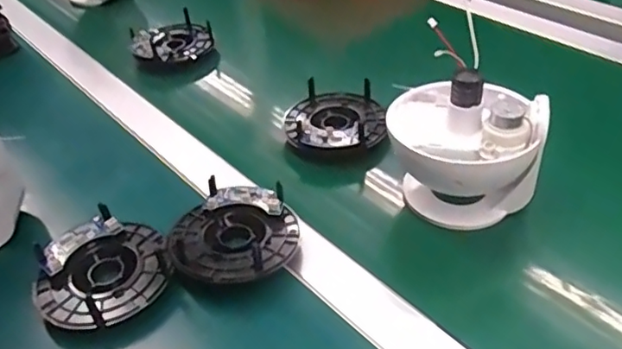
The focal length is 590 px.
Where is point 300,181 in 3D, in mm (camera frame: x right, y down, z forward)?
(-11, 7, 587)

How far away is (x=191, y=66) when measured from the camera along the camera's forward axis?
0.70 m

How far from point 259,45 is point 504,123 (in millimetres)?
1001

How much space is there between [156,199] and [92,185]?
0.297 ft

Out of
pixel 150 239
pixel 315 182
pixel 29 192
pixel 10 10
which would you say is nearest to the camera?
pixel 150 239

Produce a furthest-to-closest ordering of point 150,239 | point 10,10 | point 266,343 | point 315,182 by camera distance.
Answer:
1. point 10,10
2. point 315,182
3. point 150,239
4. point 266,343

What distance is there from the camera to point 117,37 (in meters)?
0.95

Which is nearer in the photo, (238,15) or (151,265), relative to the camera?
(151,265)

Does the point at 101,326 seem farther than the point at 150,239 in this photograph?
No

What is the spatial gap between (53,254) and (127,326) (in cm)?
8.7

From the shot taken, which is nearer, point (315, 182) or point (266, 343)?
point (266, 343)

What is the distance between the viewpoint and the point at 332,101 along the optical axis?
601 mm

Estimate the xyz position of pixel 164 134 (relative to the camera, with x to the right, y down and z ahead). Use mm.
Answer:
(-186, -51, 750)

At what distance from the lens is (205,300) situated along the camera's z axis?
432 mm

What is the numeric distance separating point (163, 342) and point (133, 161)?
24.7 cm

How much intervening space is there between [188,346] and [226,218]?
10.9 cm

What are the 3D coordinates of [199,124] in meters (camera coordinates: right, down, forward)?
(-0.131, -0.058, 0.687)

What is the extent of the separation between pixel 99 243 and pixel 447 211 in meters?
0.29

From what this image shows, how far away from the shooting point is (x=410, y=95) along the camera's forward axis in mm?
501

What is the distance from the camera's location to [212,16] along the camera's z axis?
133.3 centimetres

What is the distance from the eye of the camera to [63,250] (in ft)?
1.49

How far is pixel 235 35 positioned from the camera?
1.37m

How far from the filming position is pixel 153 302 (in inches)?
16.72
